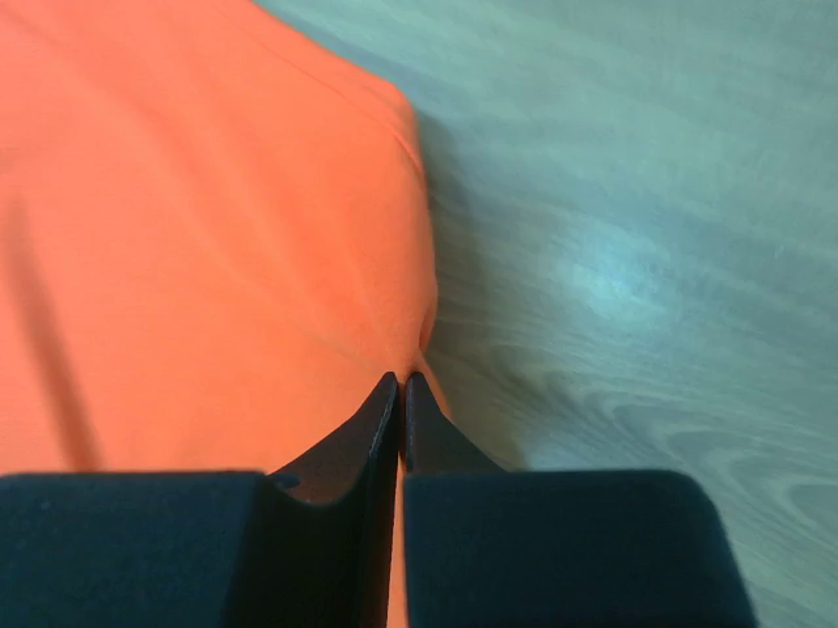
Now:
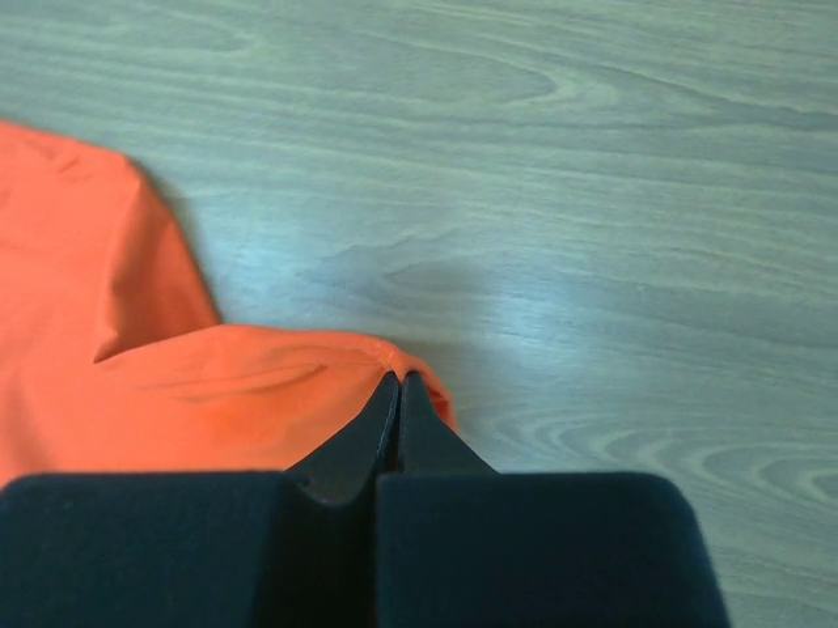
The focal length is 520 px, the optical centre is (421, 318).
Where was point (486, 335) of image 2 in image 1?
[556, 263]
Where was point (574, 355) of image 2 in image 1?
[662, 315]
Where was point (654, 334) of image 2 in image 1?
[778, 315]
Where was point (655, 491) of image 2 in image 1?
on the gripper
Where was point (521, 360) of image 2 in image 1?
[592, 305]
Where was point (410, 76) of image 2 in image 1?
out of view
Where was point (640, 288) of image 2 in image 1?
[780, 251]
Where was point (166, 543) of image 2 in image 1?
on the gripper
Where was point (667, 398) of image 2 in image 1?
[768, 400]
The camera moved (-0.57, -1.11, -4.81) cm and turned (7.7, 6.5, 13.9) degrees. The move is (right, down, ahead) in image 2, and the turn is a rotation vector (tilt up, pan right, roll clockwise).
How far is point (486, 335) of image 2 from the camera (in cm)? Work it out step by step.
In image 1: (556, 263)
Lens distortion: small
Corrected for the turn = (556, 263) rotated by (-7.7, -6.5, -13.9) degrees = (486, 310)
Disparity in y = 310 − 335 = -25 px
Pixels from centre = 310 − 318 = -8 px
Depth = (focal length × move down − pixels from centre × move ahead) ÷ disparity = (520 × (-1.11) − (-8) × (-4.81)) ÷ (-25) = (-577.2 − 38.48) ÷ (-25) = -615.68 ÷ (-25) = 24.6 cm
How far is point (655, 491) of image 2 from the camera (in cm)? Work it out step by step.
In image 1: it moves with the camera, so can't triangulate
Depth ≈ 3.3 cm
